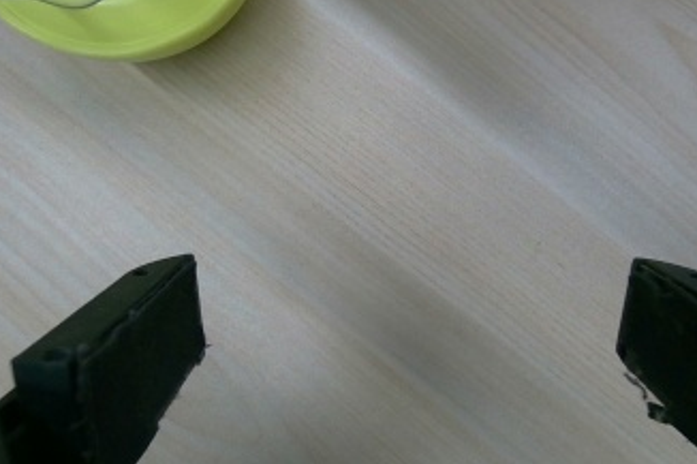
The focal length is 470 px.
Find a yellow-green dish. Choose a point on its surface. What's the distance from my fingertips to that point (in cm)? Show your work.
Where the fingertips would meet: pixel (405, 272), depth ≈ 11.2 cm
Yellow-green dish: pixel (144, 24), depth ≈ 15.1 cm
Ahead = object depth - fingertip depth = 15.1 - 11.2 = 3.9 cm
Right of the fingertips ≈ -8.2 cm
Down from the fingertips ≈ -7.9 cm
Straight-line distance = √(ahead² + right² + down²) = √(3.9² + (-8.2)² + (-7.9)²) = 12.0 cm
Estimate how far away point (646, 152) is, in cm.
15.7
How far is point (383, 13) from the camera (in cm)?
15.9
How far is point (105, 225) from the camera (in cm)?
15.9
